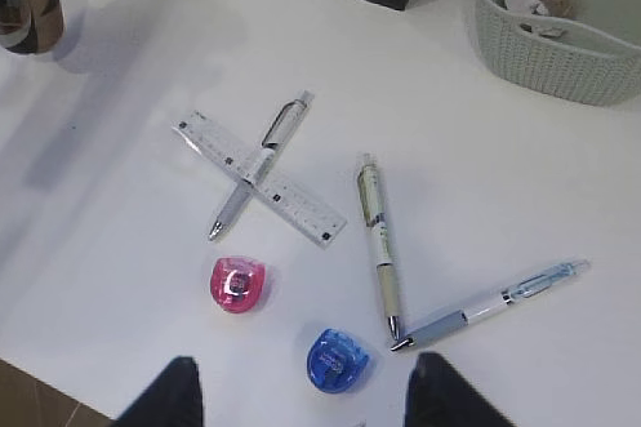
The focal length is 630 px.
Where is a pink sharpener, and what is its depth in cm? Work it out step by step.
Position in the image: (236, 283)
Edges: (230, 311), (242, 258)
Span in the image = √((242 - 230)² + (311 - 258)²) = 54 px
Physical span ≈ 4.1 cm
Distance from the camera = focal length · physical span / span in the image = 630 · 4.1 / 54 = 47.8 cm
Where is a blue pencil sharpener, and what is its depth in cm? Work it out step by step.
Position in the image: (337, 360)
Edges: (313, 383), (354, 342)
Span in the image = √((354 - 313)² + (383 - 342)²) = 58 px
Physical span ≈ 4.0 cm
Distance from the camera = focal length · physical span / span in the image = 630 · 4.0 / 58 = 43.4 cm
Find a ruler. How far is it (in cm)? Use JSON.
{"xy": [208, 138], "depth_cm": 51.6}
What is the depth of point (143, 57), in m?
0.572
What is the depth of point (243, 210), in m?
0.504
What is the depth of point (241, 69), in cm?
55.3
